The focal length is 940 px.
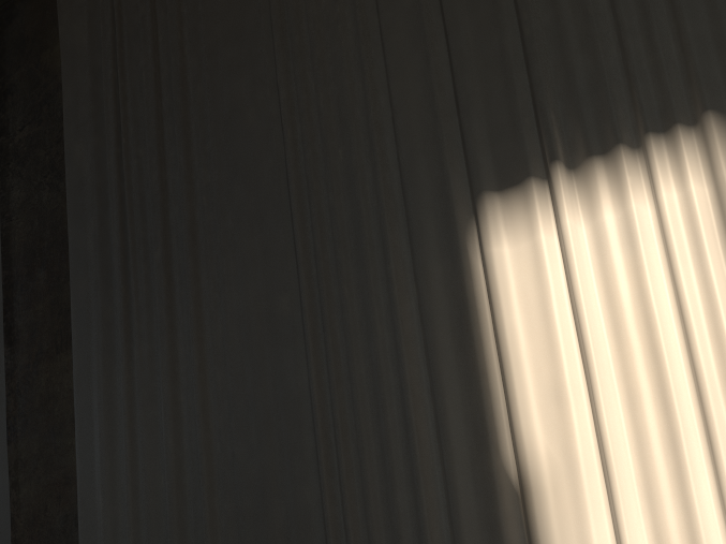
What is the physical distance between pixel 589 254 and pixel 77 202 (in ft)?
16.8

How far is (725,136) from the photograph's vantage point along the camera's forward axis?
20.8 ft

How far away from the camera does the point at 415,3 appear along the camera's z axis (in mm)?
7947

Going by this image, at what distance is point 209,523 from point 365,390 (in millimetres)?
1708

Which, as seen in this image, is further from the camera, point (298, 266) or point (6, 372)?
point (6, 372)

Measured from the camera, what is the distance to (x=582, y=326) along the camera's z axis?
6.33 m

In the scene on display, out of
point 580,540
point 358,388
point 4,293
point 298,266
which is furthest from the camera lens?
point 4,293

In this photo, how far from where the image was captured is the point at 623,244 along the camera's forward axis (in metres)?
6.47

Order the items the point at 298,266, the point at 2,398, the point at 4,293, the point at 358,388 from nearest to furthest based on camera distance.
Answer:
the point at 358,388
the point at 298,266
the point at 2,398
the point at 4,293

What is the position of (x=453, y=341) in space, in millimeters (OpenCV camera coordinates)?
(654, 507, 6872)

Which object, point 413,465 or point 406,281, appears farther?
point 406,281

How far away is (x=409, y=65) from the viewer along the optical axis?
7.80m

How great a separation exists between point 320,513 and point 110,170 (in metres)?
4.08

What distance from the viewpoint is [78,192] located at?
9.36m

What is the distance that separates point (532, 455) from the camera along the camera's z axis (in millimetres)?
6263

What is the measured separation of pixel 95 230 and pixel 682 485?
5.85 metres

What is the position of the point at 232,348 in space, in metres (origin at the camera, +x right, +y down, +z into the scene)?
(-1.09, 0.63, 7.84)

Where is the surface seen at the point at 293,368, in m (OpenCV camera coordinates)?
(-0.56, 0.76, 7.48)

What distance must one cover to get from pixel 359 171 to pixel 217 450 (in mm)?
2532

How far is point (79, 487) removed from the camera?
824cm

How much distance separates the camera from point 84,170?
9.41 m

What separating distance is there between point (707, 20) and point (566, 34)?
96 centimetres

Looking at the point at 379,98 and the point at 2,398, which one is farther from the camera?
the point at 2,398
